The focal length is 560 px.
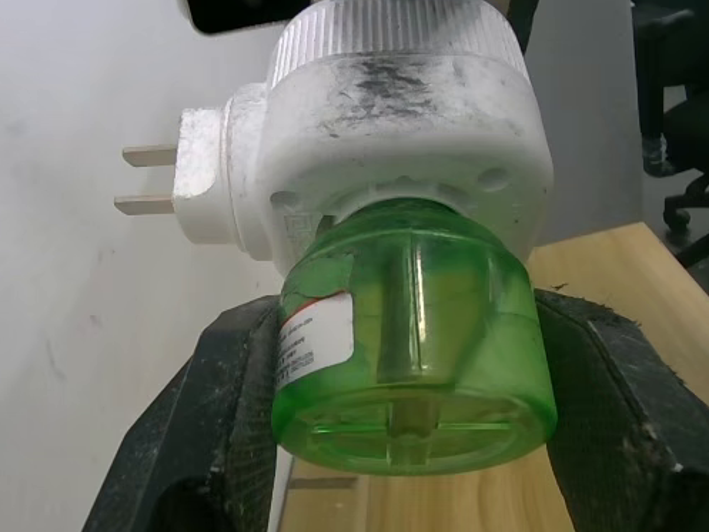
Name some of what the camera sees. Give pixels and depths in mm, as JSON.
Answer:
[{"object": "heater", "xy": [393, 113], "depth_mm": 87}, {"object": "bottle", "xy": [407, 354], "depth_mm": 70}]

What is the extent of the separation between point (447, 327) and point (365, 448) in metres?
0.025

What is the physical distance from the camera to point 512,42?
0.334 feet

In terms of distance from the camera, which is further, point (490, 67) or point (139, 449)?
point (490, 67)

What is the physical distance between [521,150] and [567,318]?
2.8 cm

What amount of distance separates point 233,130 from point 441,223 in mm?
48

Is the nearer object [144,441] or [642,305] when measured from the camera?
[144,441]

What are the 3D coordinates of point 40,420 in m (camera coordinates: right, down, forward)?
(-0.130, 0.064, 0.235)

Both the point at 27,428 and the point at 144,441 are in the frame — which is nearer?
the point at 144,441

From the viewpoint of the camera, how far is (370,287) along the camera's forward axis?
7.7cm

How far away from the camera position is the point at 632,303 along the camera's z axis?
0.414 m

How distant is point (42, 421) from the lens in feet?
0.772

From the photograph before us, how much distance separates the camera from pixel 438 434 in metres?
0.080

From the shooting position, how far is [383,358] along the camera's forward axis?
7.1cm

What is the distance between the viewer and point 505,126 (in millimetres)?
88

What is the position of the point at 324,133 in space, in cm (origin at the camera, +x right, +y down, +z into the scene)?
(-0.5, -2.0, 8.8)

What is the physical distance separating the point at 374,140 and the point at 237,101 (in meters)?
0.038

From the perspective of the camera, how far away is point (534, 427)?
0.075 meters
